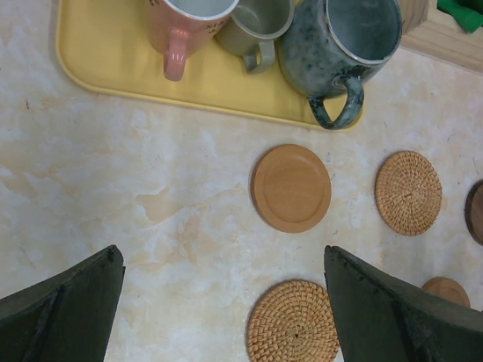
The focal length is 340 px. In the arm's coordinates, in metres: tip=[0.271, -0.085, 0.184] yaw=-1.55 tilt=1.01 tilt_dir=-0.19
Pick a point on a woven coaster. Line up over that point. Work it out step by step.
Woven coaster: at (292, 340)
Going straight down, the gripper lands at: (167, 251)
Gap right in the picture ~ 0.126 m
Gap up in the picture ~ -0.090 m
Picture right, in the arm's axes = (cos(yaw), sin(yaw)) = (cos(-1.55), sin(-1.55)) = (0.021, -1.000)
Picture up, in the arm's axes = (-sin(yaw), cos(yaw)) = (1.000, 0.021)
Move = gap right * picture right + gap up * picture up = 0.126 * (0.021, -1.000) + (-0.090) * (1.000, 0.021) = (-0.087, -0.128) m
Goal = tip + move = (0.271, -0.085) + (-0.087, -0.128) = (0.184, -0.213) m
Distance to move = sqrt((-0.087)**2 + (-0.128)**2) = 0.155 m
Lined up to begin with (within 0.02 m)? 0.155 >= 0.02, so no
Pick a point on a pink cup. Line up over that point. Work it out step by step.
Pink cup: at (180, 25)
Going straight down, the gripper lands at: (167, 251)
Gap right in the picture ~ -0.006 m (as if seen from straight overhead; perspective puts the point's pixel right of the landing spot)
Gap up in the picture ~ 0.160 m
Picture right, in the arm's axes = (cos(yaw), sin(yaw)) = (cos(-1.55), sin(-1.55)) = (0.021, -1.000)
Picture up, in the arm's axes = (-sin(yaw), cos(yaw)) = (1.000, 0.021)
Move = gap right * picture right + gap up * picture up = -0.006 * (0.021, -1.000) + 0.160 * (1.000, 0.021) = (0.160, 0.009) m
Goal = tip + move = (0.271, -0.085) + (0.160, 0.009) = (0.431, -0.076) m
Distance to move = sqrt(0.160**2 + 0.009**2) = 0.160 m
Lined up to begin with (within 0.02 m)? 0.160 >= 0.02, so no
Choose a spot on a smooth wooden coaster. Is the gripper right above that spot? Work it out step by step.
Smooth wooden coaster: at (290, 186)
Going straight down, the gripper lands at: (167, 251)
Gap right in the picture ~ 0.122 m
Gap up in the picture ~ 0.064 m
Picture right, in the arm's axes = (cos(yaw), sin(yaw)) = (cos(-1.55), sin(-1.55)) = (0.021, -1.000)
Picture up, in the arm's axes = (-sin(yaw), cos(yaw)) = (1.000, 0.021)
Move = gap right * picture right + gap up * picture up = 0.122 * (0.021, -1.000) + 0.064 * (1.000, 0.021) = (0.067, -0.121) m
Goal = tip + move = (0.271, -0.085) + (0.067, -0.121) = (0.338, -0.206) m
Distance to move = sqrt(0.067**2 + (-0.121)**2) = 0.138 m
Lined up (within 0.02 m)? 0.138 >= 0.02, so no
